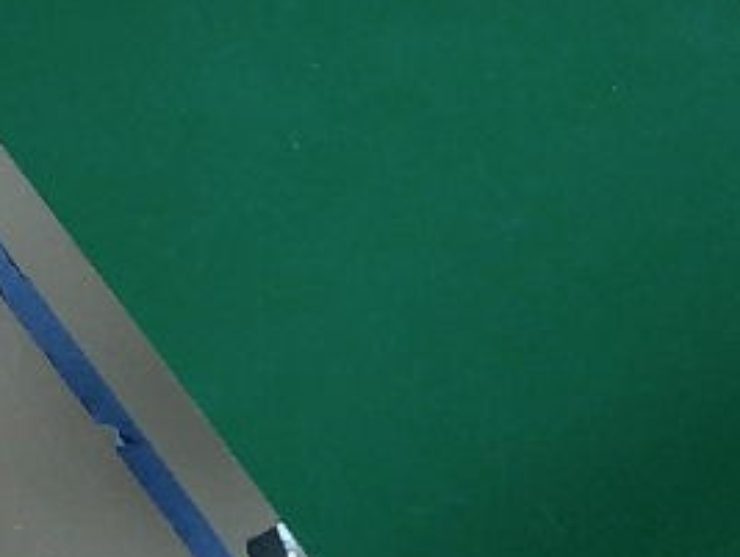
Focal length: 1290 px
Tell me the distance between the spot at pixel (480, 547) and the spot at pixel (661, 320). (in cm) Estimated: 6.7 centimetres.
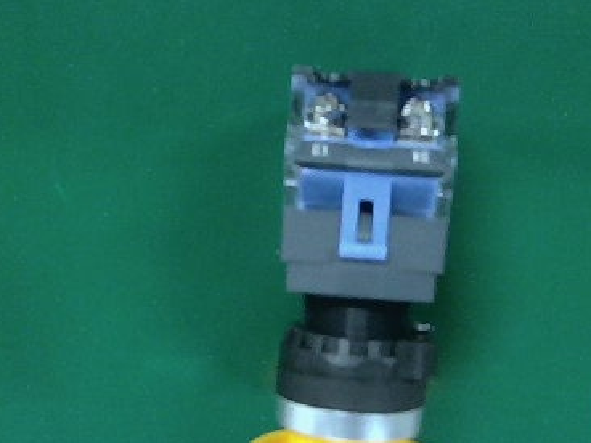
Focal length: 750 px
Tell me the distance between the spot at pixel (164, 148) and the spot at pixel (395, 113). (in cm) Estimated: 5.1 centimetres.
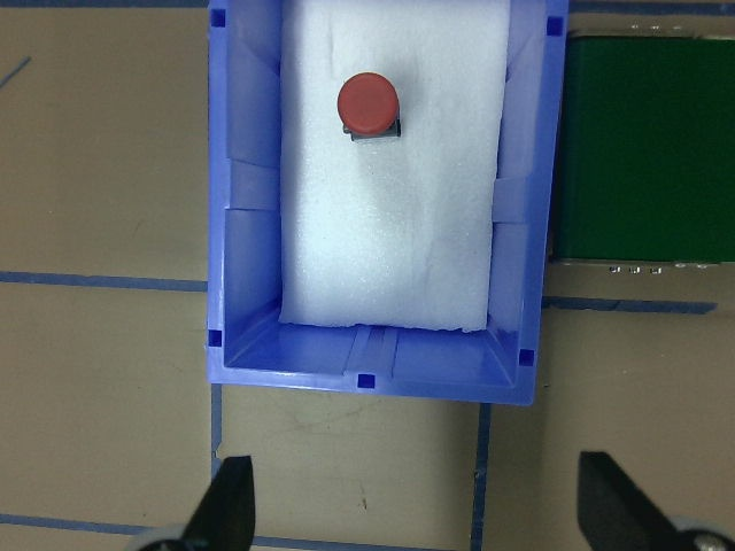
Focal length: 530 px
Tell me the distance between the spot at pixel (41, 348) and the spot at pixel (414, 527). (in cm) Estimated: 37.4 centimetres.
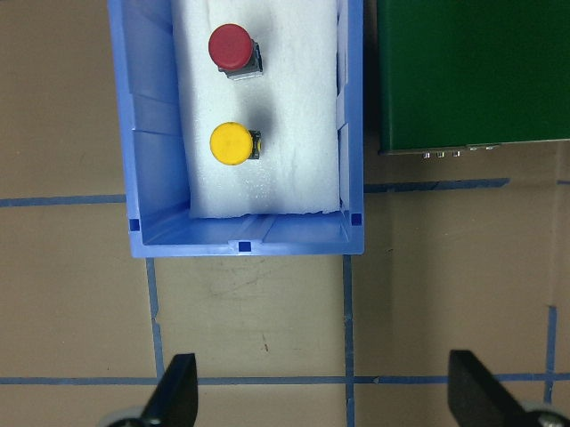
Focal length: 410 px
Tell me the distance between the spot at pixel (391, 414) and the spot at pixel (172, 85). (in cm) Estimated: 46.5 centimetres.
